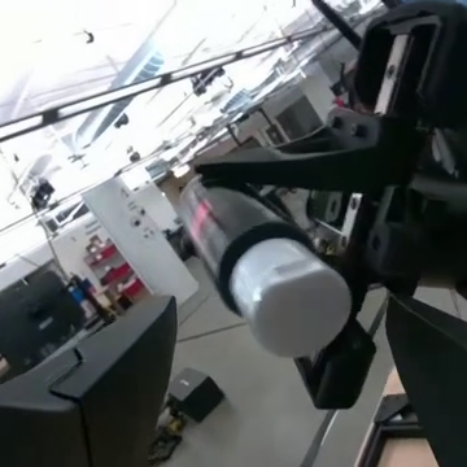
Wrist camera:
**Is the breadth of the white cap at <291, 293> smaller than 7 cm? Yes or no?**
Yes.

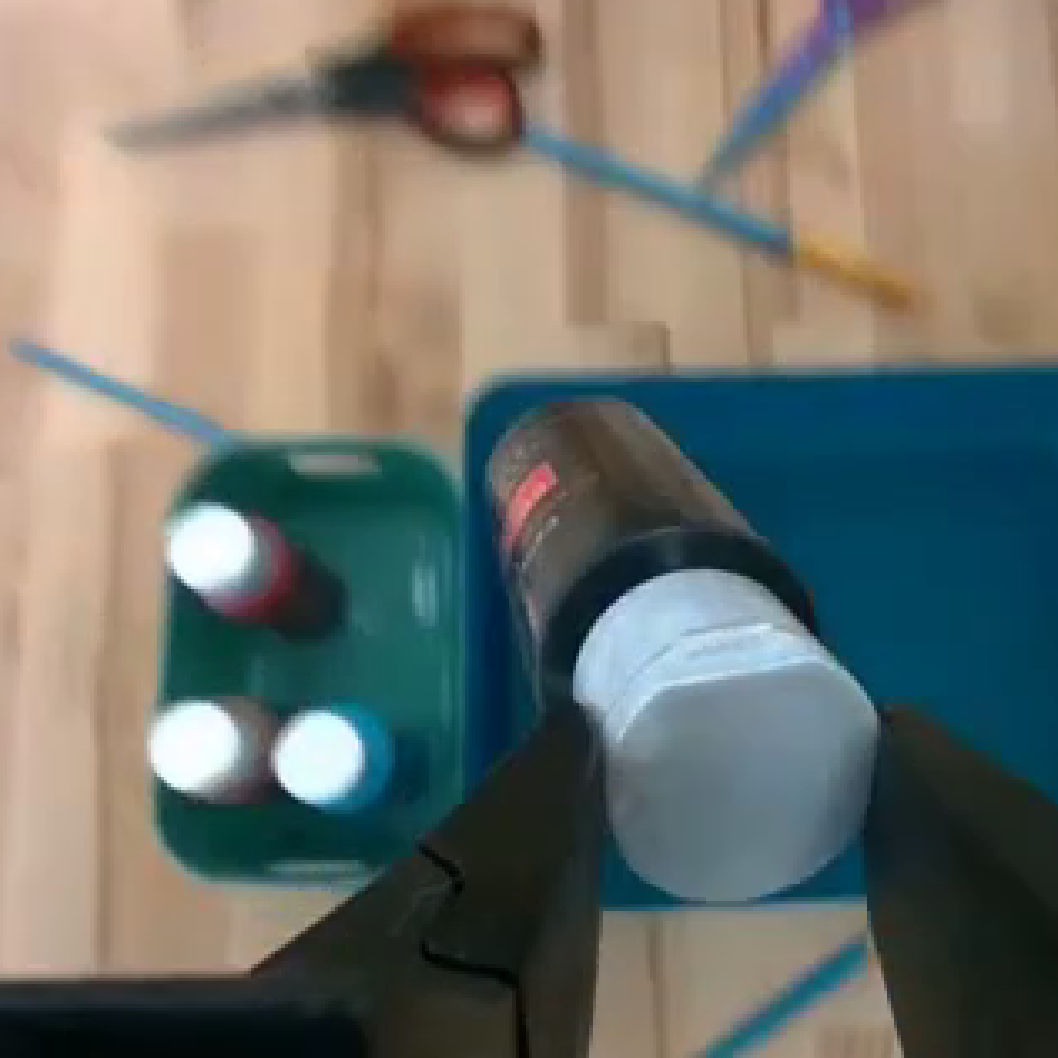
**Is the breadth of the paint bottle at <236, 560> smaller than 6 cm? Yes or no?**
Yes.

